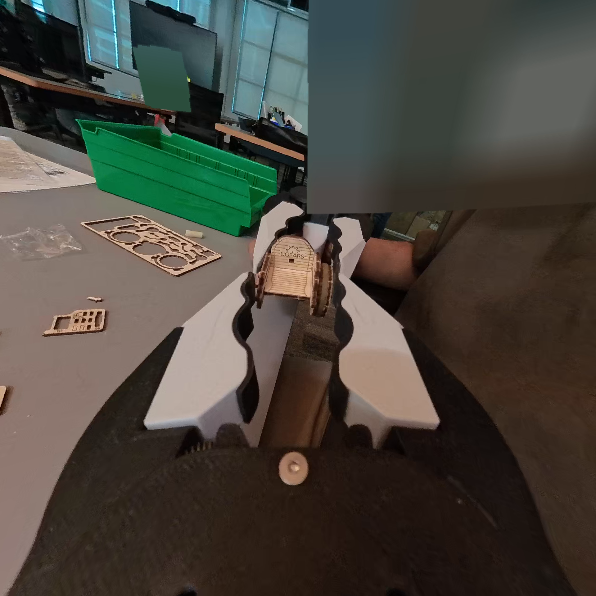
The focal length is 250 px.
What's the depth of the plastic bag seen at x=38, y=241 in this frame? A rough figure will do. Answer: roughly 27 cm
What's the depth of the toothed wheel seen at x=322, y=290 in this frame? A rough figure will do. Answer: roughly 14 cm
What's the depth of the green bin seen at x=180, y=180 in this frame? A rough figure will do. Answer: roughly 41 cm
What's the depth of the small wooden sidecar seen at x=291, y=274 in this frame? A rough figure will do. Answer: roughly 15 cm
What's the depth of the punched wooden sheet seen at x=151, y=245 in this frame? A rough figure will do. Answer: roughly 35 cm
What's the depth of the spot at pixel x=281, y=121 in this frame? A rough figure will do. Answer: roughly 217 cm
